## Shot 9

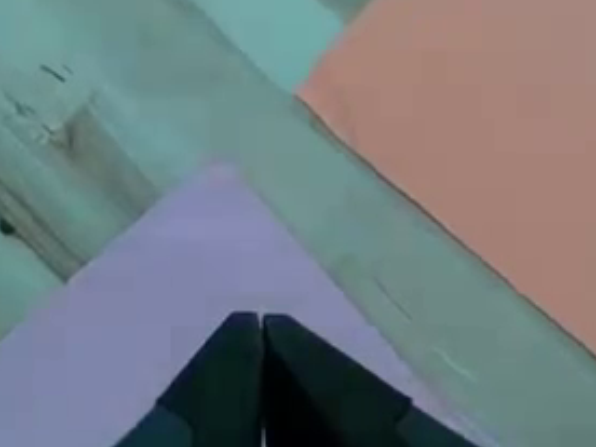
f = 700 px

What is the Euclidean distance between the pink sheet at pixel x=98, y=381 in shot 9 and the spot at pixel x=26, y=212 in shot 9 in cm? Straight line: 8.2 cm.
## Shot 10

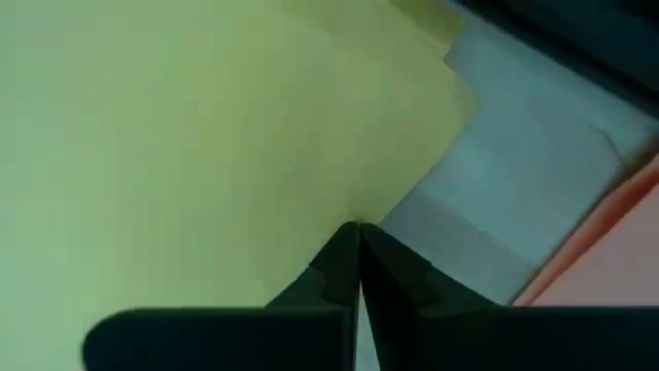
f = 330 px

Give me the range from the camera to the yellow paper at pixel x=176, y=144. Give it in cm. Its depth is about 10.8 cm.
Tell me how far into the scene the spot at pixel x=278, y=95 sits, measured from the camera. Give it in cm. That's 10.0 cm.
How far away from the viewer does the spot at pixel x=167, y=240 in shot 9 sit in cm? The camera is 29.5 cm from the spot at pixel x=167, y=240 in shot 9.
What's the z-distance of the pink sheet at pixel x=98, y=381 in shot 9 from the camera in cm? Approximately 28.7 cm.
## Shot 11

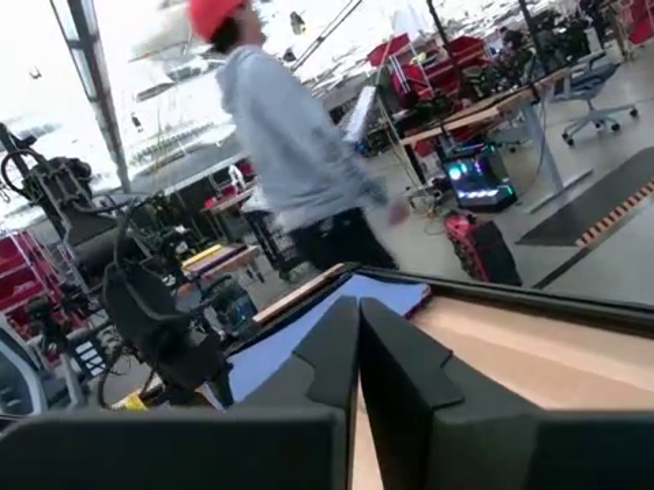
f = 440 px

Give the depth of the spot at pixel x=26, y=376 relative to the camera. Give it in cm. 259.9 cm.
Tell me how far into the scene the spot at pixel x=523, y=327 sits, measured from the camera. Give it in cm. It's about 45.5 cm away.
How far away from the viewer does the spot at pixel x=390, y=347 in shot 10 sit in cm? Depth: 7.2 cm.
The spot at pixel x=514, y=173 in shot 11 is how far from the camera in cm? About 449.4 cm.
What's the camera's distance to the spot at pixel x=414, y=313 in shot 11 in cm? 60.9 cm, roughly.
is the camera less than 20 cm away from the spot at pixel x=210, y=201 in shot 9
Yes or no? no
